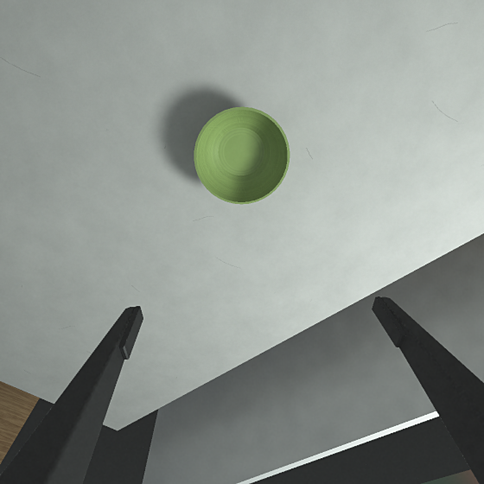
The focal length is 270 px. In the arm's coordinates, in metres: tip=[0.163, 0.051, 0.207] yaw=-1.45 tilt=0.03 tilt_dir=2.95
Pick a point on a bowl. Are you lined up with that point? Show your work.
Bowl: at (241, 156)
Going straight down, the gripper lands at: (240, 148)
Gap right in the image ≈ 0.003 m
Gap up in the image ≈ -0.010 m
Image right, in the arm's axes = (cos(yaw), sin(yaw)) = (cos(-1.45), sin(-1.45)) = (0.121, -0.993)
Image up, in the arm's axes = (-sin(yaw), cos(yaw)) = (0.993, 0.121)
Move = gap right × image right + gap up × image up = 0.003 × (0.121, -0.993) + (-0.010) × (0.993, 0.121) = (-0.010, -0.004) m
Goal = tip + move = (0.163, 0.051) + (-0.010, -0.004) = (0.153, 0.047) m
Distance to move = √((-0.010)² + (-0.004)²) = 0.011 m
Lined up (within 0.02 m)? 0.011 < 0.02, so yes
